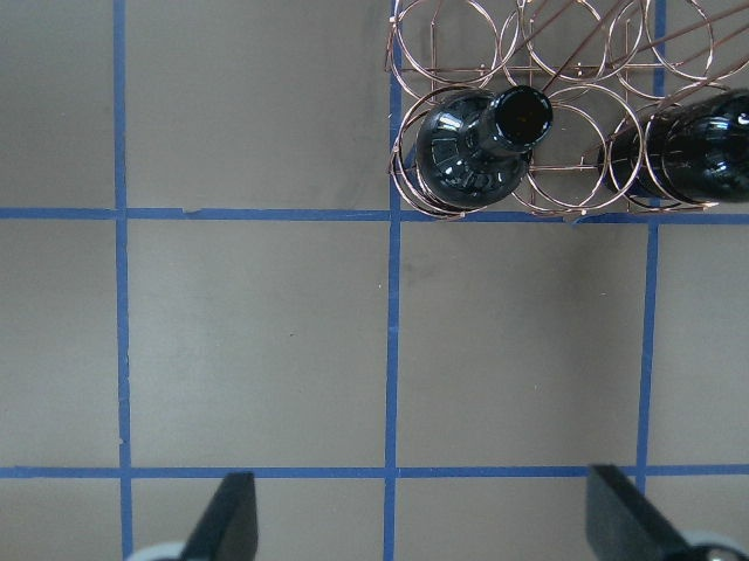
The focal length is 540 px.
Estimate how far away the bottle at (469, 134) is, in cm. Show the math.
True size ≈ 6.7 cm
Endpoints: (428, 113), (528, 165)
Size in pixels = √((528 - 428)² + (165 - 113)²) = 113 px
Depth = focal length · true size / size in pixels = 540 · 6.7 / 113 = 32.0 cm
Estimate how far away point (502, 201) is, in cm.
48.8
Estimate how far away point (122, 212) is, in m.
0.481
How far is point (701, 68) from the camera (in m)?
0.489
